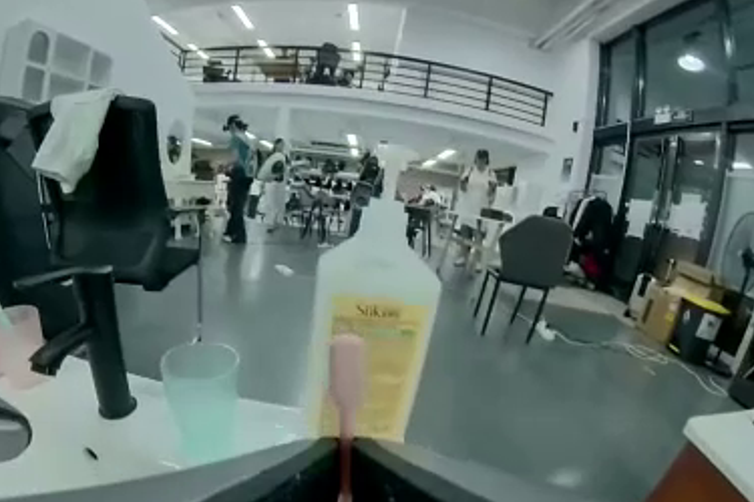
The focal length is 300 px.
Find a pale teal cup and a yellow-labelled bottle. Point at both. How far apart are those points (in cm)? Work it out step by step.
Pale teal cup: pixel (200, 394), depth ≈ 25.5 cm
Yellow-labelled bottle: pixel (377, 330), depth ≈ 22.2 cm
Difference across the image ≈ 17.1 cm
Depth difference = 25.5 - 22.2 = 3.3 cm
Total distance = √(difference across the image² + depth difference²) = √(17.1² + 3.3²) = 17.4 cm
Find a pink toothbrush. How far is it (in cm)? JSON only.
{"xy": [346, 488], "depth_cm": 10.2}
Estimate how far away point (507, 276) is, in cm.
170.3
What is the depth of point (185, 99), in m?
3.550
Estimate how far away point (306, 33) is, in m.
4.795
